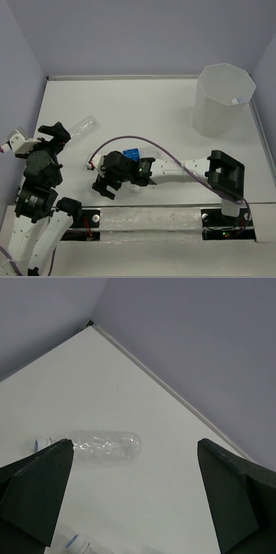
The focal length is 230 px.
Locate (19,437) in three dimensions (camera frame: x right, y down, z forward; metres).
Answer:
(-0.212, 0.039, 0.404)

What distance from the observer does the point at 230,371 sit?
26.23 inches

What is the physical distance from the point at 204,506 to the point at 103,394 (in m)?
0.39

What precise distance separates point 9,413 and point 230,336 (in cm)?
56.4

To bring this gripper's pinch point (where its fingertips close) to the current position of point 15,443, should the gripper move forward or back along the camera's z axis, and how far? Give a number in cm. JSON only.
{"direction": "forward", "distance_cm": 24.6}

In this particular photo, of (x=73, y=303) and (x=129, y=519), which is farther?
(x=73, y=303)

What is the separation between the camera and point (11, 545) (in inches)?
3.23

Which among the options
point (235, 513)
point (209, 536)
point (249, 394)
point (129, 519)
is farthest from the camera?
point (249, 394)

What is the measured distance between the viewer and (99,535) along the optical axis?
393mm

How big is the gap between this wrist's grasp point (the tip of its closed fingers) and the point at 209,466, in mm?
49

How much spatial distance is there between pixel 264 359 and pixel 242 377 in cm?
7.6

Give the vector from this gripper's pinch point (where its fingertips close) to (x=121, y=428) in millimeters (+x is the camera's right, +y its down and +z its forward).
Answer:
(-38, 12, 400)

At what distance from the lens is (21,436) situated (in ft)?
1.34

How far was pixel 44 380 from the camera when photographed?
0.50 metres

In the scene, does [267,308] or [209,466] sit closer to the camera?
[209,466]

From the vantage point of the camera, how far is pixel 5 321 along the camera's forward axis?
14.90 inches

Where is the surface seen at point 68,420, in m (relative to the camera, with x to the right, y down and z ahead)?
(-0.147, 0.009, 0.479)

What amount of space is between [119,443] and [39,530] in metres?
0.39

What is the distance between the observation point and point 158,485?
20.40 inches

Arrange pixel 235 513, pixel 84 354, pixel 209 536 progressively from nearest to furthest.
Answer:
pixel 235 513 → pixel 209 536 → pixel 84 354

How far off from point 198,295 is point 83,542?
60.5 cm

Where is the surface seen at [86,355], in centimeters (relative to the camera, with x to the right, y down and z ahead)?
(-13.9, -16.3, 61.5)

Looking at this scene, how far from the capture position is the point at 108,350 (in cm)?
68.4

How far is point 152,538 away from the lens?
0.44 metres

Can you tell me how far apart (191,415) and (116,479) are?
1.252 ft

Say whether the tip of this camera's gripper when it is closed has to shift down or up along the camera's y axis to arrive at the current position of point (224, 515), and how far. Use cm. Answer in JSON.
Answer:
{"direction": "down", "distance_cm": 2.9}

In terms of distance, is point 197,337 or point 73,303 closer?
point 73,303
